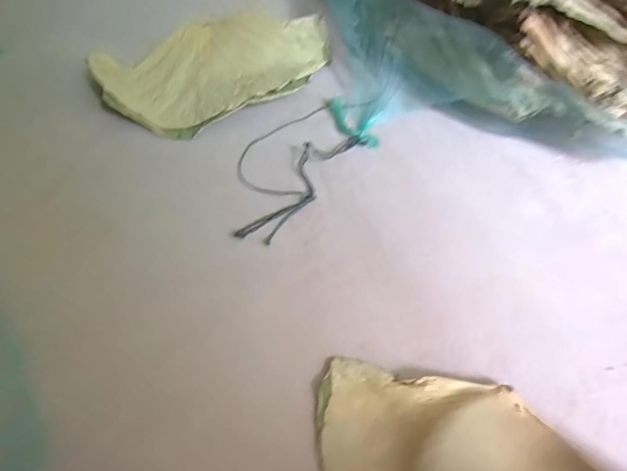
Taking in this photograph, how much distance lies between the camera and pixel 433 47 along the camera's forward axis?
2.399 ft

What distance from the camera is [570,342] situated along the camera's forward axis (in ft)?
1.714

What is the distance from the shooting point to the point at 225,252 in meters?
0.600

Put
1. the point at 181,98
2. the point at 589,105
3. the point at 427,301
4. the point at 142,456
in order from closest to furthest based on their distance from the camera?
the point at 142,456 < the point at 427,301 < the point at 589,105 < the point at 181,98

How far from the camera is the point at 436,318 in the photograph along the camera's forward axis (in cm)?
52.9

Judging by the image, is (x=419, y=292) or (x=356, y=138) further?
(x=356, y=138)

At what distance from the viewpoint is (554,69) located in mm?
596

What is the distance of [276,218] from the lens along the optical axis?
637 mm

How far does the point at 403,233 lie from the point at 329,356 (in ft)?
0.716

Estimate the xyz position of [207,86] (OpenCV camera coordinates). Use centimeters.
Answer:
(-21.6, -30.4, 80.6)

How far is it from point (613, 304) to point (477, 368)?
0.229 m

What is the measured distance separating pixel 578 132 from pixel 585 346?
34.3 centimetres

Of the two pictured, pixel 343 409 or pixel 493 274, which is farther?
pixel 493 274

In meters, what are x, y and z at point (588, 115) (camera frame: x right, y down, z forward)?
(0.426, -0.187, 0.621)

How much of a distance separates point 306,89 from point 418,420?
0.635 meters

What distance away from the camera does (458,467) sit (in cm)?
40.7

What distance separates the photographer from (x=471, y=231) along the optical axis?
0.605m

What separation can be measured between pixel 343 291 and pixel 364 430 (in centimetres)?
18.0

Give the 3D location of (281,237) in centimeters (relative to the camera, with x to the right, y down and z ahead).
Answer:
(-5.0, 0.2, 61.8)

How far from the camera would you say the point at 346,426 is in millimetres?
458

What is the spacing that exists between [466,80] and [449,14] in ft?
0.391

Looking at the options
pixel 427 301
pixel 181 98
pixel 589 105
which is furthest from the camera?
pixel 181 98

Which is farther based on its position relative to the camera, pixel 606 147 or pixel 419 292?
pixel 606 147
